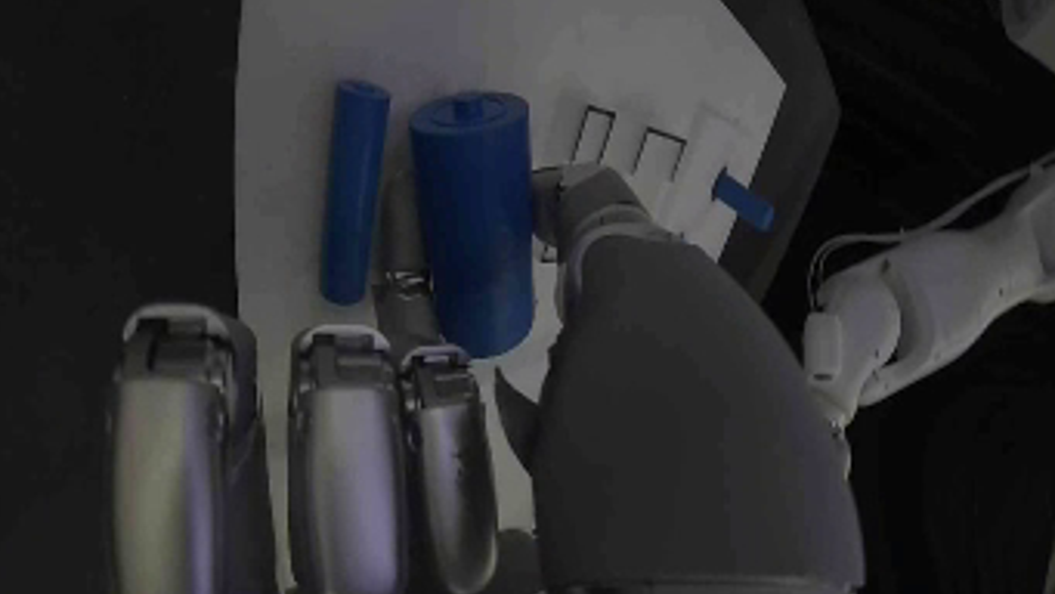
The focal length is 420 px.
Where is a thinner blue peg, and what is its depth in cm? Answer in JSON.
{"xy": [357, 187], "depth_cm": 10.6}
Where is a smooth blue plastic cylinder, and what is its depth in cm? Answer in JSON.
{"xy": [468, 215], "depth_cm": 11.0}
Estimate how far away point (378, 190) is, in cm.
12.3
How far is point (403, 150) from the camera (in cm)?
12.2
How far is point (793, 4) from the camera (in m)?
0.258
